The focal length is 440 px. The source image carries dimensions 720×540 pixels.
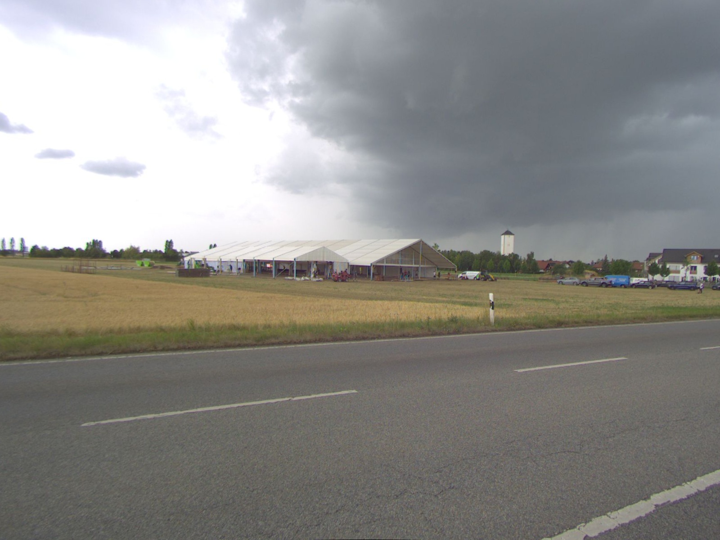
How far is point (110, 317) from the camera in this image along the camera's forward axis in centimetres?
1215

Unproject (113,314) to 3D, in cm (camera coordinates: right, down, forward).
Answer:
(-703, 122, 1281)

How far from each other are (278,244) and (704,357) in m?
72.6

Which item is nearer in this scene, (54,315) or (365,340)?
(365,340)

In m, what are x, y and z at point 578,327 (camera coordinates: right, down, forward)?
(6.41, 1.63, 12.87)

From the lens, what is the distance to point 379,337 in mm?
10231

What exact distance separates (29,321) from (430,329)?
10.00 metres

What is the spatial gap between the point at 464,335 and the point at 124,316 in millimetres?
9487

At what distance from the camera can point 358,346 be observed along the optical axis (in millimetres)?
8977

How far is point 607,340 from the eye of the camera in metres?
10.2

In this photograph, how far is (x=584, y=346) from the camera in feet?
30.6

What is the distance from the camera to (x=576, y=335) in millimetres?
11064

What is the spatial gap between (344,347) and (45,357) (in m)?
5.14

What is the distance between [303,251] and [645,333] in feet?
198

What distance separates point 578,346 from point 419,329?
3770mm

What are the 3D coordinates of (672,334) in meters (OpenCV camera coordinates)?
(8.47, 1.67, 11.79)

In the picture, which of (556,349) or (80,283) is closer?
(556,349)

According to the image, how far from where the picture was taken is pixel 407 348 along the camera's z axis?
8.88 m

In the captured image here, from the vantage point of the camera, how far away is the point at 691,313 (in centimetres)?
1845

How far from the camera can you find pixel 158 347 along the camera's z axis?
8467mm

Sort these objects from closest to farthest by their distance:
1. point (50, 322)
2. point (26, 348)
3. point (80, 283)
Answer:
point (26, 348) < point (50, 322) < point (80, 283)

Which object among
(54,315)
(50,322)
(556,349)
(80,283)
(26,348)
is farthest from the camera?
(80,283)

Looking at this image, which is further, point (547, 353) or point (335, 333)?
point (335, 333)
